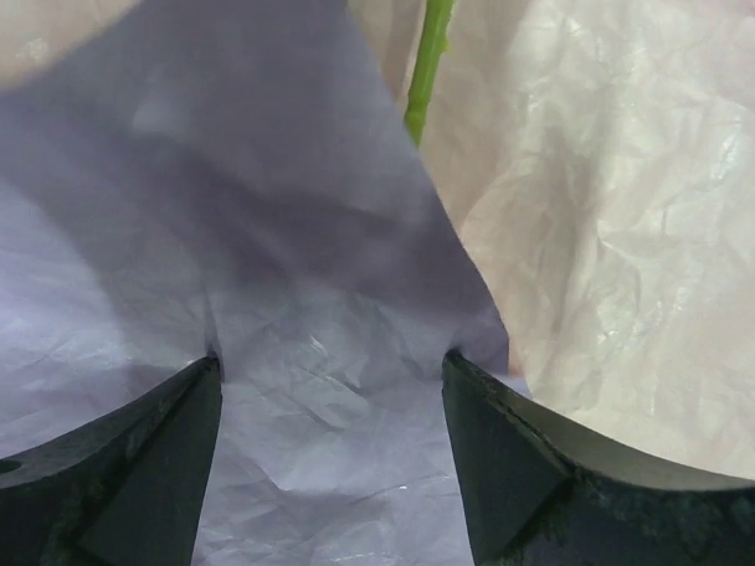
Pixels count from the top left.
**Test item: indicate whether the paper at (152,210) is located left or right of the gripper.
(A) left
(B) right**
(A)

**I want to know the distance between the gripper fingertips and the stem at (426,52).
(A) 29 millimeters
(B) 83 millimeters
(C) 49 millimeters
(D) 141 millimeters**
(B)

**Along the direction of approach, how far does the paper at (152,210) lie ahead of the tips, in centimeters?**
2.4 centimeters

